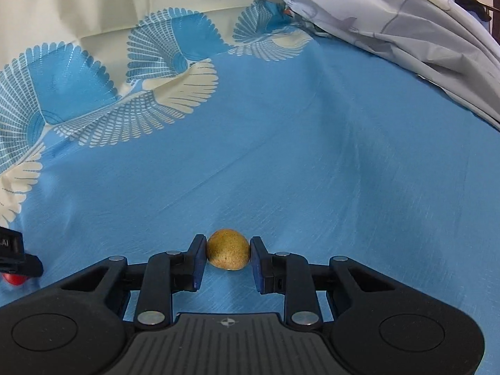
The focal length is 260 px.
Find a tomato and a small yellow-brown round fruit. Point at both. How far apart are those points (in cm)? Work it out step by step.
Tomato: pixel (15, 278), depth ≈ 14.5 cm
Small yellow-brown round fruit: pixel (228, 249), depth ≈ 12.7 cm
Gap in the image plane ≈ 17.5 cm
Depth gap = 14.5 - 12.7 = 1.8 cm
Total distance = √(gap in the image plane² + depth gap²) = √(17.5² + 1.8²) = 17.6 cm
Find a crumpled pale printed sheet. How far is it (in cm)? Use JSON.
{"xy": [388, 5], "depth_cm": 35.4}
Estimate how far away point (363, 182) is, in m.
0.177
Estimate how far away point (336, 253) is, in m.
0.142
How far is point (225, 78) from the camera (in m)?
0.358
